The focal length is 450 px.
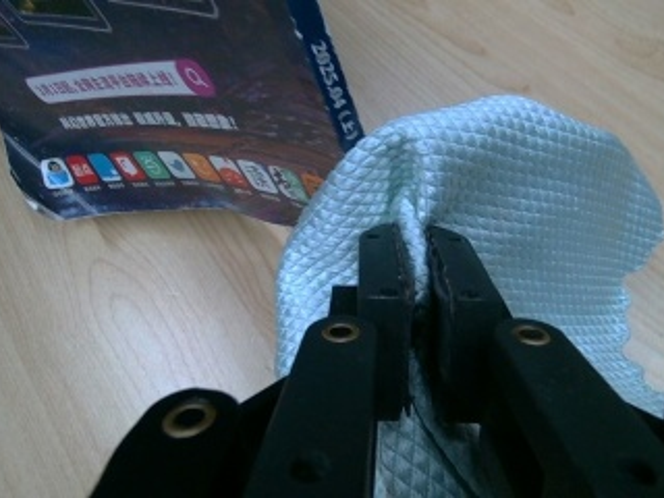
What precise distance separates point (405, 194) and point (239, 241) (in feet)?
0.416

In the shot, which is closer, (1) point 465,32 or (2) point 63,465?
(2) point 63,465

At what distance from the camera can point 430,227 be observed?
10.7 centimetres

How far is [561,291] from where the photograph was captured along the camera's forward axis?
15.4cm

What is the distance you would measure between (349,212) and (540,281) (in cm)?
7.7

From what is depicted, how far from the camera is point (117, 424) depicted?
19.4cm

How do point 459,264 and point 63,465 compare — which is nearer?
point 459,264

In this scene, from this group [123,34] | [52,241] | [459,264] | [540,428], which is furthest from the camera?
[52,241]

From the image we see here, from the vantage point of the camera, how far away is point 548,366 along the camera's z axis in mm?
62

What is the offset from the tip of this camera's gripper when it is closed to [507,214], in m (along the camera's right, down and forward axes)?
(0.029, -0.018, 0.009)

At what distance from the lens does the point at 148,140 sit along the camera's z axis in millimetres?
183

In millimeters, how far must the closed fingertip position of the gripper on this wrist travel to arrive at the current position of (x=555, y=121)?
57

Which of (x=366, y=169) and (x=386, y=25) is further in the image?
(x=386, y=25)

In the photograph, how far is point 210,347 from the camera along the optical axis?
0.658 ft

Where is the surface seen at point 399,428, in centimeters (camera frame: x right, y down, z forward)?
(1.3, 3.4, 8.3)

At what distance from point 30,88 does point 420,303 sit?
0.164m

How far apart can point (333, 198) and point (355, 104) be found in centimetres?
14.6

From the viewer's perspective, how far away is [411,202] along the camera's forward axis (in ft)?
0.350

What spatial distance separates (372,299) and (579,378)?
35mm

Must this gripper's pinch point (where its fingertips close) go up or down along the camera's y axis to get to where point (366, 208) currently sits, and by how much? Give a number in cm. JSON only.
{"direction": "up", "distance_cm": 1.8}

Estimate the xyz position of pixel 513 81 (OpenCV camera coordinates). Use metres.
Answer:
(0.096, -0.088, 0.230)

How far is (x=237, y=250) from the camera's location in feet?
0.708

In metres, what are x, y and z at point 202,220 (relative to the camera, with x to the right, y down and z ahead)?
(-0.062, -0.014, 0.224)

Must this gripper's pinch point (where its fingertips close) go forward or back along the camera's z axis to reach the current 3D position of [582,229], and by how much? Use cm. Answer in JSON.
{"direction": "forward", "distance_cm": 3.1}

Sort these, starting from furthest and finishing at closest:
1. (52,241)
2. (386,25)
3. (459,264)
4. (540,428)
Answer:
(386,25), (52,241), (459,264), (540,428)

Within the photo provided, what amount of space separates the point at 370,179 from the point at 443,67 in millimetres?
167

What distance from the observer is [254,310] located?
0.670ft
